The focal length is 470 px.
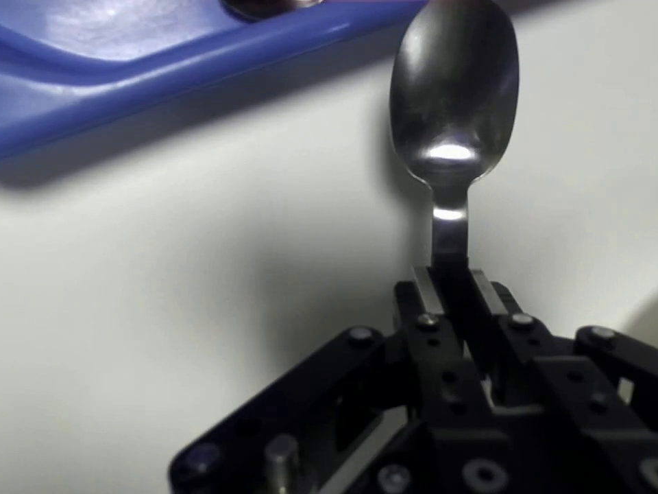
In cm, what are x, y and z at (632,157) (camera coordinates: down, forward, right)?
(-4.6, 23.3, 15.7)

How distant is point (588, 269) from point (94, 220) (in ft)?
0.76

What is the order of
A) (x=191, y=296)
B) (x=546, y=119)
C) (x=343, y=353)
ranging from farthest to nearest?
1. (x=546, y=119)
2. (x=191, y=296)
3. (x=343, y=353)

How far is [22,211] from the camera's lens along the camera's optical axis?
17.5cm

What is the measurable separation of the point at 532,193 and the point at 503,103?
0.273 feet

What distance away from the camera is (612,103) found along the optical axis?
0.739 ft

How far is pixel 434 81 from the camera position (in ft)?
0.50

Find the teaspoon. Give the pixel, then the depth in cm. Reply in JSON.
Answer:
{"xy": [454, 97], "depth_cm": 15.2}

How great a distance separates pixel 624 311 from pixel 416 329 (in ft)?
0.62

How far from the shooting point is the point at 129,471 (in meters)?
0.20

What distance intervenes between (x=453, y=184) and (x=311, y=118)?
0.07 m

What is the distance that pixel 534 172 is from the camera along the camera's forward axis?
22.1 centimetres

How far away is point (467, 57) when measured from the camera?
0.15 m

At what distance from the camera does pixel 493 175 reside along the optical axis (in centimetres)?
21.6

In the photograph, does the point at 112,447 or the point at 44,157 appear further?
the point at 112,447

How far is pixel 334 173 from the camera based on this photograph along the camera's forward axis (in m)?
0.20

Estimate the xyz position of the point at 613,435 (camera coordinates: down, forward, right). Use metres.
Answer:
(0.031, 0.075, 0.047)

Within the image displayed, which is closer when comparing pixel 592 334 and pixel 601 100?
pixel 592 334
